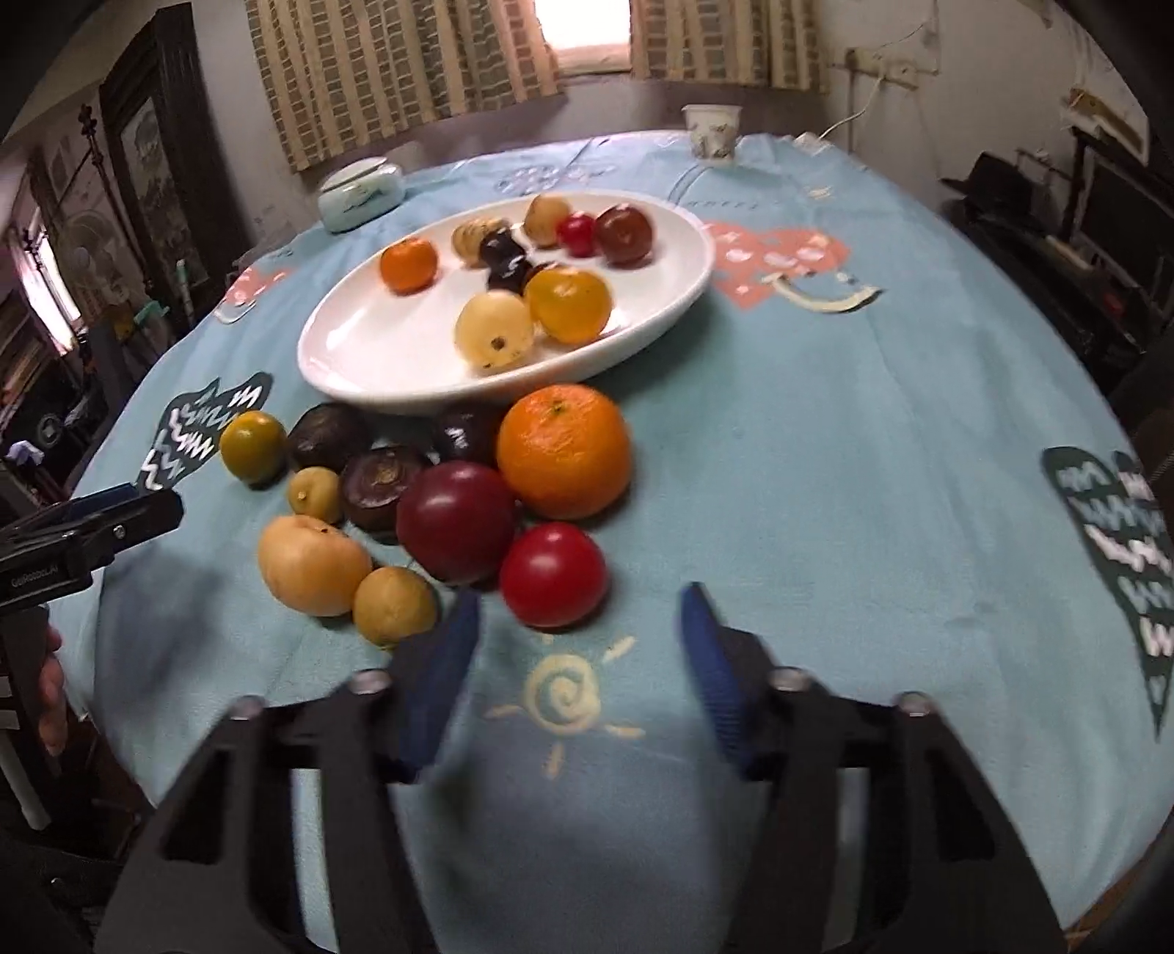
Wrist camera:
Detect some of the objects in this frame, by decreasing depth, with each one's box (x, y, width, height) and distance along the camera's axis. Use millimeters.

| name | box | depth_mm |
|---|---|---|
| white paper cup | [682, 104, 59, 60] | 410 |
| small yellow-brown fruit | [522, 194, 51, 55] | 278 |
| small yellow-brown fruit | [451, 217, 59, 51] | 278 |
| red cherry tomato | [555, 212, 40, 46] | 270 |
| dark purple fruit | [479, 227, 47, 42] | 265 |
| white oval plate | [297, 190, 418, 223] | 258 |
| dark purple fruit | [486, 255, 47, 41] | 240 |
| small yellow-brown fruit | [454, 290, 81, 81] | 193 |
| dark purple fruit | [286, 402, 86, 71] | 183 |
| small yellow-brown fruit | [287, 467, 55, 57] | 164 |
| dark purple fruit | [431, 403, 74, 64] | 164 |
| dark purple fruit | [341, 445, 90, 96] | 161 |
| small yellow-brown fruit | [352, 567, 85, 82] | 128 |
| small yellow-brown fruit | [258, 515, 114, 102] | 125 |
| red cherry tomato | [499, 522, 109, 107] | 123 |

